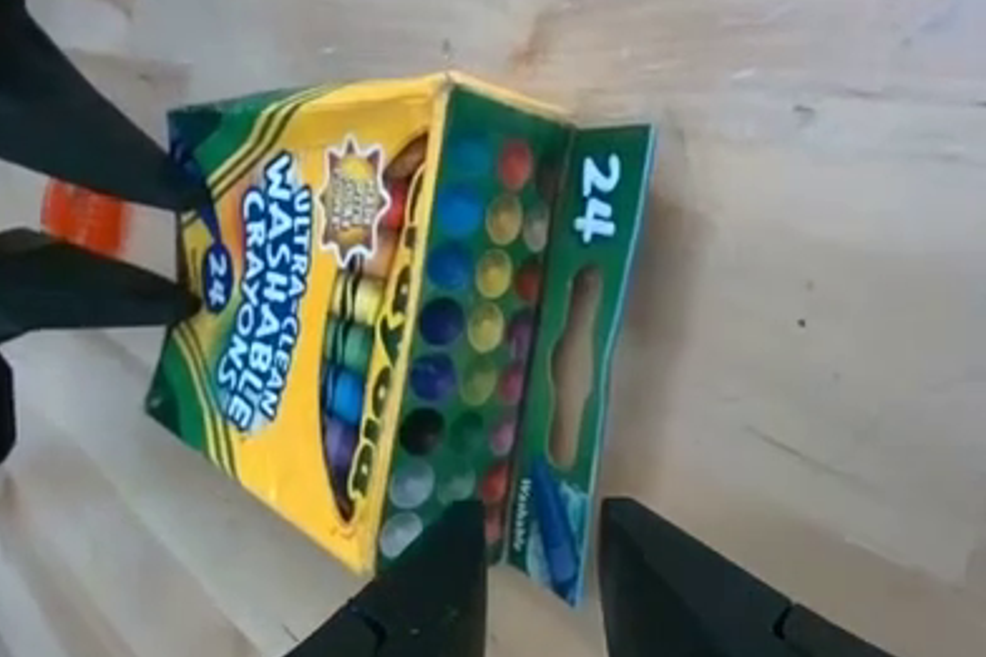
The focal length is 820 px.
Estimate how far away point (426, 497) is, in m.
0.123
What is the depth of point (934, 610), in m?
0.092
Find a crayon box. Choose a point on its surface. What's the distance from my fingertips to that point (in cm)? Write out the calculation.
Where the fingertips would meet: pixel (557, 544), depth ≈ 10.9 cm
Crayon box: pixel (408, 242), depth ≈ 11.7 cm
Ahead = object depth - fingertip depth = 11.7 - 10.9 = 0.8 cm
Right of the fingertips ≈ -2.0 cm
Down from the fingertips ≈ -4.2 cm
Distance = √(ahead² + right² + down²) = √(0.8² + (-2.0)² + (-4.2)²) = 4.7 cm
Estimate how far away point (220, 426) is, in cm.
16.6
